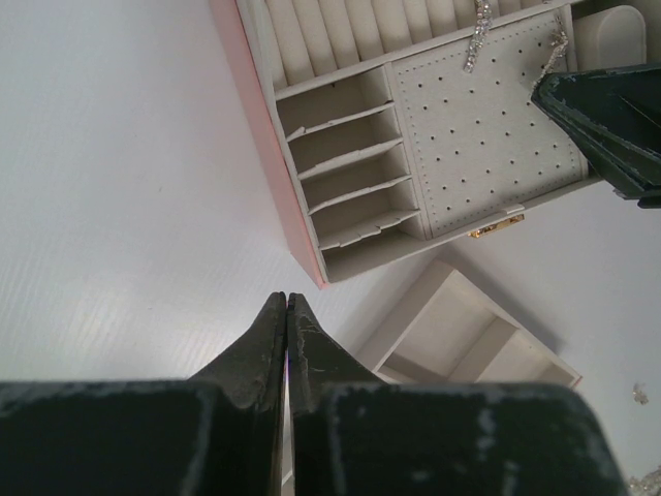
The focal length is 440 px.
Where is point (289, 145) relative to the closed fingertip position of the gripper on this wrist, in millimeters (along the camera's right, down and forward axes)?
(-7, -73, 88)

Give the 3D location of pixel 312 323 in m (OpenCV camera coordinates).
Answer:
(-0.005, 0.019, 0.114)

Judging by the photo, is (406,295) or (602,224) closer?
(406,295)

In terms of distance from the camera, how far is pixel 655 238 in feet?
1.356

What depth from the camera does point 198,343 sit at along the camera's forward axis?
314 millimetres

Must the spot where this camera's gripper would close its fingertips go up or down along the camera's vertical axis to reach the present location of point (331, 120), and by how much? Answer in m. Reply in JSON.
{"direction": "up", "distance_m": 0.084}

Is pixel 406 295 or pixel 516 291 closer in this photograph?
pixel 406 295

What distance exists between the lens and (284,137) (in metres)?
0.214

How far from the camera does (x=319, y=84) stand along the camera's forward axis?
0.219 m

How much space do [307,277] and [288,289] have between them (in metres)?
0.016

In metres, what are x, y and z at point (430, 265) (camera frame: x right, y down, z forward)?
(0.076, 0.013, 0.350)

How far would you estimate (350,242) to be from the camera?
0.240 m

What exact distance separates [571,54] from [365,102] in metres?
0.119

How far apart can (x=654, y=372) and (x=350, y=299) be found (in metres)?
0.331

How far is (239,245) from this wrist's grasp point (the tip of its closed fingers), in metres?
0.166

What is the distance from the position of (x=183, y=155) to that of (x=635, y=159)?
0.252 m

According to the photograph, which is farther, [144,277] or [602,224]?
[602,224]

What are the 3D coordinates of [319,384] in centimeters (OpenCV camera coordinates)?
(-0.2, 2.3, 7.4)

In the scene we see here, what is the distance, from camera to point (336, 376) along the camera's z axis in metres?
0.080

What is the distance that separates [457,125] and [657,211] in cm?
26.7

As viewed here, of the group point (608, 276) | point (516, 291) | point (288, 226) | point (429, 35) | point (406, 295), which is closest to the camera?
point (429, 35)

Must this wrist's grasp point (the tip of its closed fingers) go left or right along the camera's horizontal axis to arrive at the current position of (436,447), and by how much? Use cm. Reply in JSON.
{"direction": "right", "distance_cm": 2.2}

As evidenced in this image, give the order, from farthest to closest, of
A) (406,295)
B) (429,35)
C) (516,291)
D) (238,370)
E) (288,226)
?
(516,291)
(406,295)
(288,226)
(429,35)
(238,370)

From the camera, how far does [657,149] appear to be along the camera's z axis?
0.761ft

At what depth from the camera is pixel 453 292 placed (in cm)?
36.1

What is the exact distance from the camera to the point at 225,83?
0.278 meters

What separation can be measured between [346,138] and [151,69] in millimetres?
130
